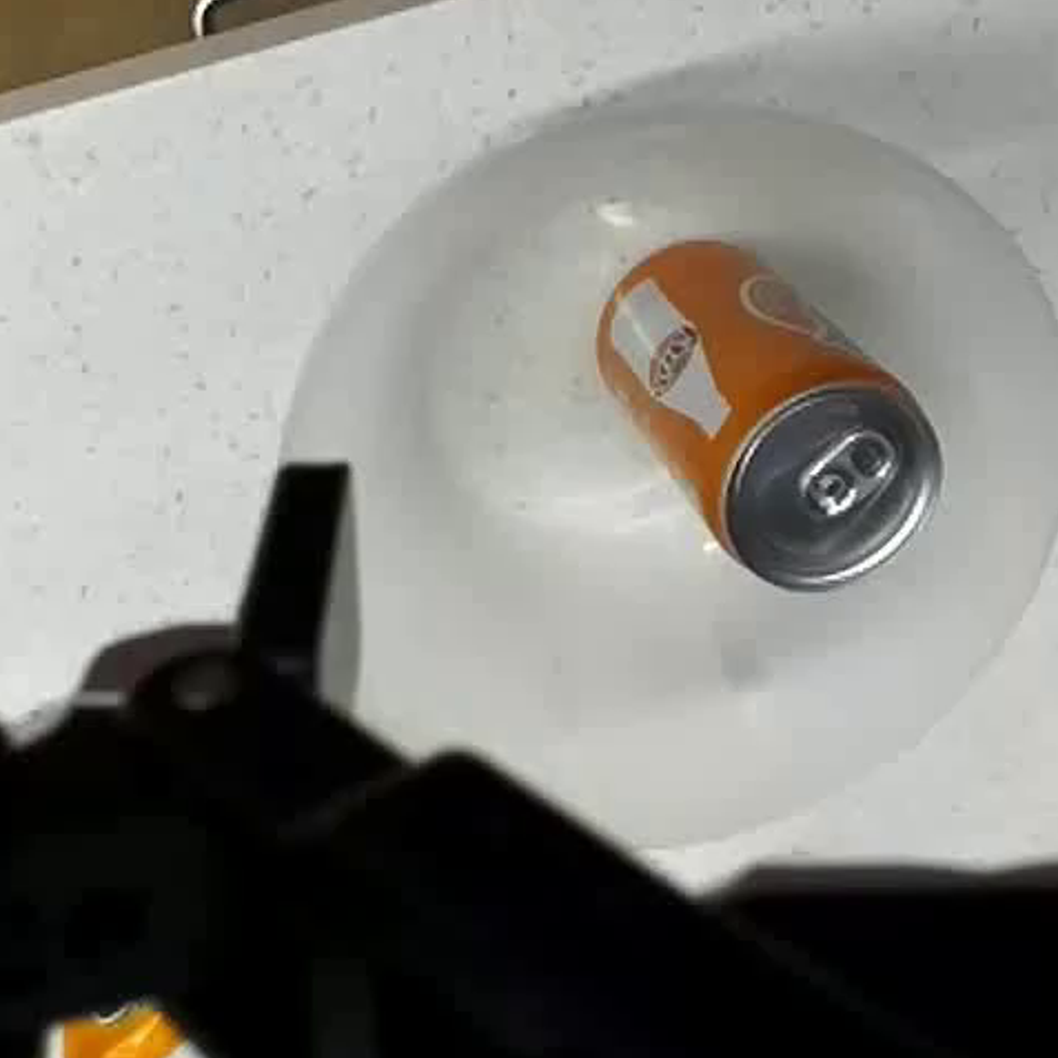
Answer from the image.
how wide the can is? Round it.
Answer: about 5 centimetres
